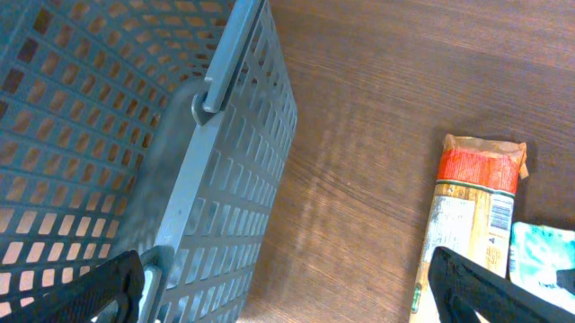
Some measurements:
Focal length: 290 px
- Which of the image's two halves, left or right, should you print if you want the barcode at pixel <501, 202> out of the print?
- Left.
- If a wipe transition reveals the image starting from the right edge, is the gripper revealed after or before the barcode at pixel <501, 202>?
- After.
